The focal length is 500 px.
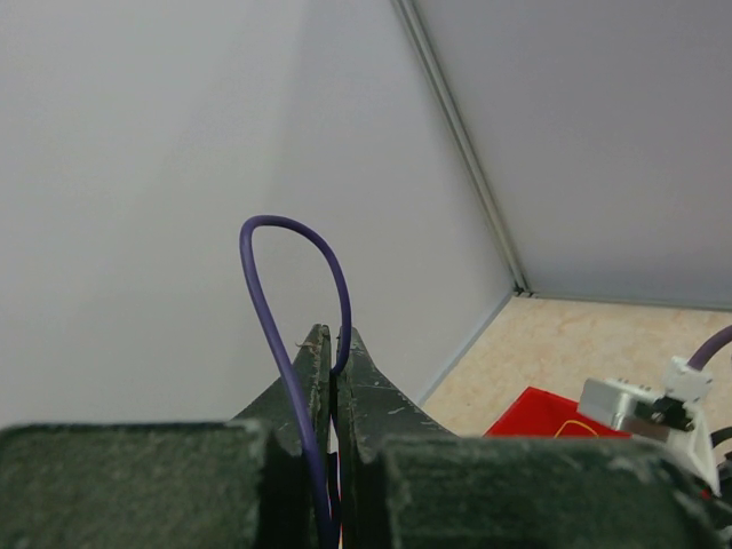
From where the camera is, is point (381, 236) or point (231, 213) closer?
point (231, 213)

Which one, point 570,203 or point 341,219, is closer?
point 341,219

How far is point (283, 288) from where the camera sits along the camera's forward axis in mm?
799

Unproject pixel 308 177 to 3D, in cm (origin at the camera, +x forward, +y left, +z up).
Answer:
(82.3, 9.8, 16.2)

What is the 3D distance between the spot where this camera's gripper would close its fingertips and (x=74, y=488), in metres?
0.12

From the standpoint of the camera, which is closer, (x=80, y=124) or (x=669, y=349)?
(x=80, y=124)

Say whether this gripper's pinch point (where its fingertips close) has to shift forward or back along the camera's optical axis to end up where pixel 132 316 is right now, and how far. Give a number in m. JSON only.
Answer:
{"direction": "forward", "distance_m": 0.505}

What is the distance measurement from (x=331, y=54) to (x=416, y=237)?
37.1cm

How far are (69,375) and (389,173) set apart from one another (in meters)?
0.62

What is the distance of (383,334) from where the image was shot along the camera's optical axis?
0.94 meters

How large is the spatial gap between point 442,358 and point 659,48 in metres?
0.64

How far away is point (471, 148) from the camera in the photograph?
104.6cm

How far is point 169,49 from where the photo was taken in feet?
2.22

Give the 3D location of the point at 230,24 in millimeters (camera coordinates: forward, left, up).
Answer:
(731, 206, 378)

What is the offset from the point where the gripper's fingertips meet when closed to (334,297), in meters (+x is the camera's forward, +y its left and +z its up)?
(0.712, 0.047, -0.021)

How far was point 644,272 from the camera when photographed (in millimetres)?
962

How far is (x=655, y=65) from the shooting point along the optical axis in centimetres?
74.7

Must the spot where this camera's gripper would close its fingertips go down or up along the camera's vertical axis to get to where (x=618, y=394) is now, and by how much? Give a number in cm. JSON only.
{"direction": "down", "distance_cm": 5.1}

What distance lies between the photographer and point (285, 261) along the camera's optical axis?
2.629ft

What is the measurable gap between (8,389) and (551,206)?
956 millimetres

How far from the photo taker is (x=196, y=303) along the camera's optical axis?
27.91 inches

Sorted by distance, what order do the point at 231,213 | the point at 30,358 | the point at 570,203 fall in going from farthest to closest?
the point at 570,203
the point at 231,213
the point at 30,358

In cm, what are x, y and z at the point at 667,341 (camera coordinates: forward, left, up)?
(83.4, -49.2, -10.9)

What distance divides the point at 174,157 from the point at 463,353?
2.237 ft

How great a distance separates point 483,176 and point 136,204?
70.8cm

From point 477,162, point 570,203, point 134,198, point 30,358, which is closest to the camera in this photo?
point 30,358

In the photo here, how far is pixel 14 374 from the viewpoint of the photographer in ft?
1.87
